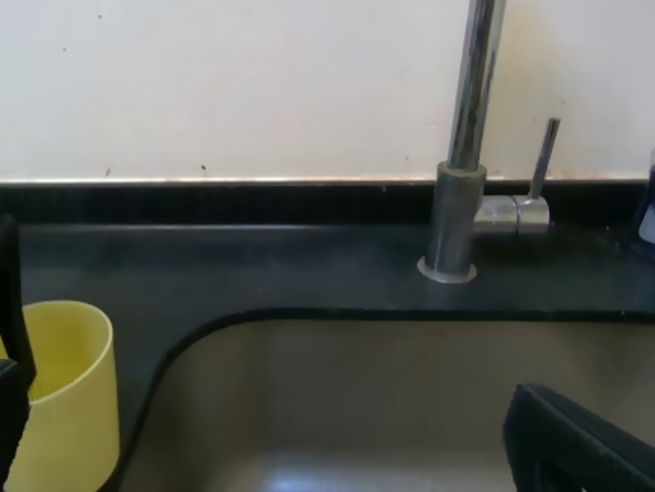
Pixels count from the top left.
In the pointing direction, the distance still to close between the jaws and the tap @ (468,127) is 0.309 m.
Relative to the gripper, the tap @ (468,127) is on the right.
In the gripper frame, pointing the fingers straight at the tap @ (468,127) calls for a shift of 0.152 m to the right and 0.040 m down.
